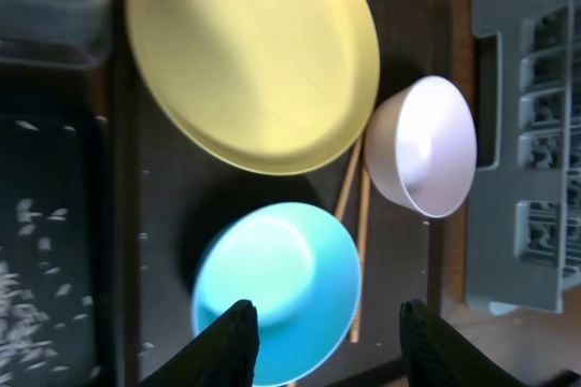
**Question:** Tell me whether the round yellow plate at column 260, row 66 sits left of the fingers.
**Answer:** yes

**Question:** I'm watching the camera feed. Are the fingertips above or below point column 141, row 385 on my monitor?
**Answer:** above

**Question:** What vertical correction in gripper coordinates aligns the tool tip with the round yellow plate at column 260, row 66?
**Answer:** up 4.4 cm

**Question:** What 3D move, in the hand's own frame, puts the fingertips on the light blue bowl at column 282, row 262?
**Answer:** left 3.3 cm, down 9.2 cm, forward 14.5 cm

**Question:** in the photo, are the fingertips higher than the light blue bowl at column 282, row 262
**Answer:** no

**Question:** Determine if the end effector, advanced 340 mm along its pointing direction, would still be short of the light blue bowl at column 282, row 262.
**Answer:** no

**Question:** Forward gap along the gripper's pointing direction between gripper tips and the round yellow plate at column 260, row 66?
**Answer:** 19.9 cm

